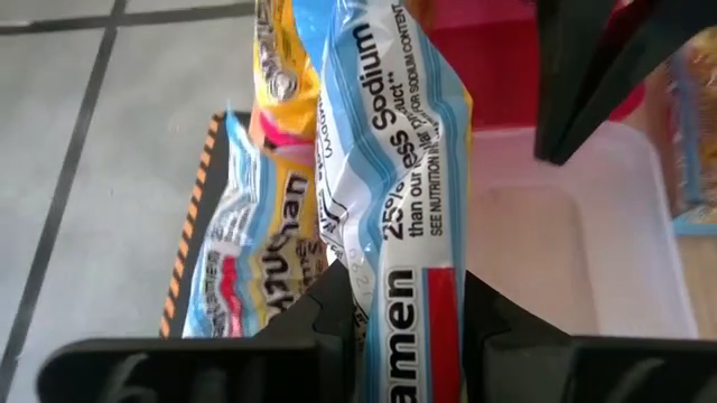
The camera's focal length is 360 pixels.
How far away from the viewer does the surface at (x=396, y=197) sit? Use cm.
Roughly 6.7 centimeters
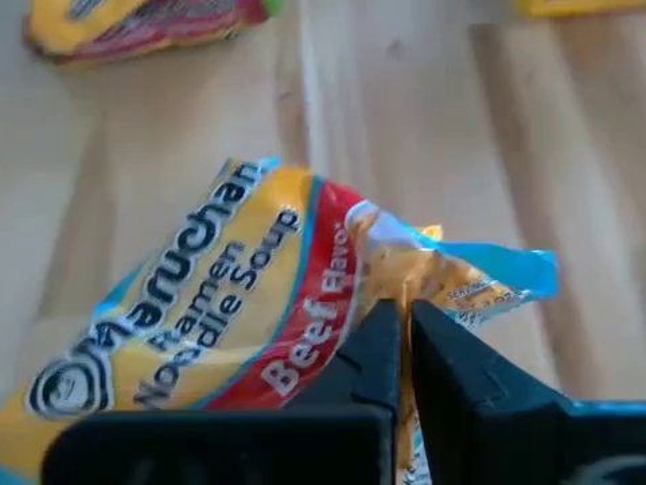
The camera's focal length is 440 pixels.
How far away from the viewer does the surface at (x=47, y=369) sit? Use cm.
Roughly 12.0 centimeters
